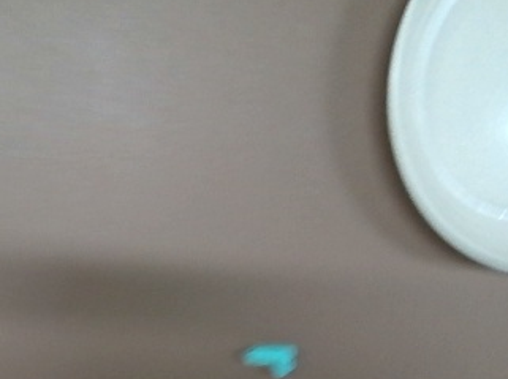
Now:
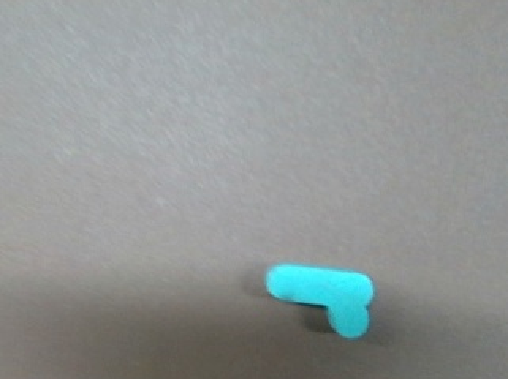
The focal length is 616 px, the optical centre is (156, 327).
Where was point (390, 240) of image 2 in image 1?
[292, 331]
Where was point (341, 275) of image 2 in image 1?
[274, 350]
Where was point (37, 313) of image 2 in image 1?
out of view
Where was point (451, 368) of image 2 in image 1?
out of view
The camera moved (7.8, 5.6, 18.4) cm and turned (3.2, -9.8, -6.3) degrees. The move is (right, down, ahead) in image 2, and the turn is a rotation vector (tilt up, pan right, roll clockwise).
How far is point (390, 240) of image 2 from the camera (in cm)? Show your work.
In image 1: (292, 331)
Lens distortion: small
Corrected for the turn = (292, 331) rotated by (-3.2, 9.8, 6.3) degrees = (405, 388)
Disparity in y = 388 - 240 = 148 px
Pixels from centre = 388 - 327 = 61 px
Depth = (focal length * move down - pixels from centre * move ahead) / disparity = (616 * 5.6 - 61 * 18.4) / 148 = (3449.6 - 1122.4) / 148 = 2327.2 / 148 = 15.7 cm
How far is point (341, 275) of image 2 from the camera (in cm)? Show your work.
In image 1: (274, 350)
Lens distortion: small
Corrected for the turn = (274, 350) rotated by (-3.2, 9.8, 6.3) degrees = (383, 406)
Disparity in y = 406 - 275 = 131 px
Pixels from centre = 406 - 327 = 79 px
Depth = (focal length * move down - pixels from centre * move ahead) / disparity = (616 * 5.6 - 79 * 18.4) / 131 = (3449.6 - 1453.6) / 131 = 1996 / 131 = 15.2 cm
